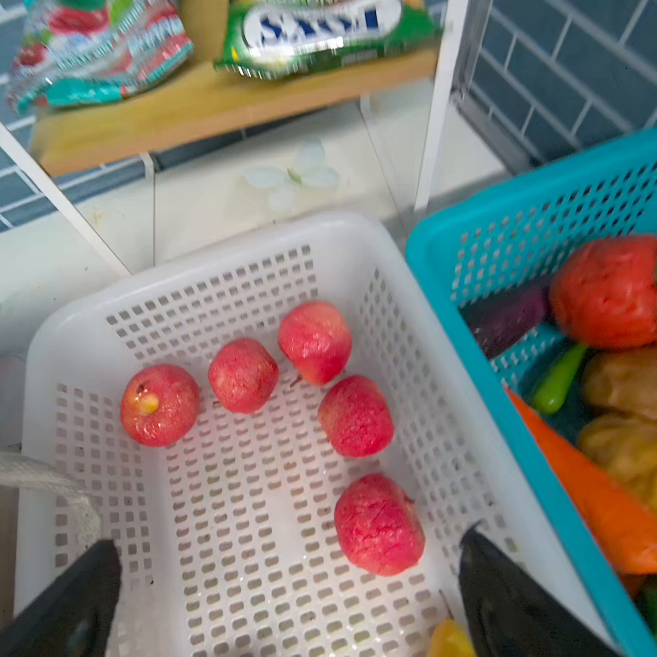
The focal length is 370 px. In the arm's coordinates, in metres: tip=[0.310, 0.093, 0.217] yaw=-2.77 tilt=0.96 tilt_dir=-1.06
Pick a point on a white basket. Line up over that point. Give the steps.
White basket: pixel (243, 582)
Going straight down, the gripper lands at: (331, 548)
Offset right in the image: about -0.064 m
Offset up in the image: about -0.021 m
Image right, in the arm's axes = (cos(yaw), sin(yaw)) = (cos(-2.77), sin(-2.77)) = (-0.932, -0.363)
Image up, in the arm's axes = (-sin(yaw), cos(yaw)) = (0.363, -0.932)
Move = offset right * image right + offset up * image up = -0.064 * (-0.932, -0.363) + (-0.021) * (0.363, -0.932) = (0.052, 0.043) m
New position = tip + move = (0.310, 0.093) + (0.052, 0.043) = (0.362, 0.136) m
Length of the move = sqrt(0.052^2 + 0.043^2) = 0.067 m
Lined up to begin with (within 0.02 m)? 0.067 >= 0.02, so no
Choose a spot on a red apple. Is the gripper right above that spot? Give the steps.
Red apple: pixel (162, 395)
Going straight down, the gripper lands at: (331, 548)
Offset right in the image: about -0.119 m
Offset up in the image: about 0.098 m
Image right, in the arm's axes = (cos(yaw), sin(yaw)) = (cos(-2.77), sin(-2.77)) = (-0.932, -0.363)
Image up, in the arm's axes = (-sin(yaw), cos(yaw)) = (0.363, -0.932)
Move = offset right * image right + offset up * image up = -0.119 * (-0.932, -0.363) + 0.098 * (0.363, -0.932) = (0.146, -0.048) m
New position = tip + move = (0.310, 0.093) + (0.146, -0.048) = (0.456, 0.045) m
Length of the move = sqrt(0.146^2 + (-0.048)^2) = 0.154 m
Lined up (within 0.02 m)? 0.154 >= 0.02, so no
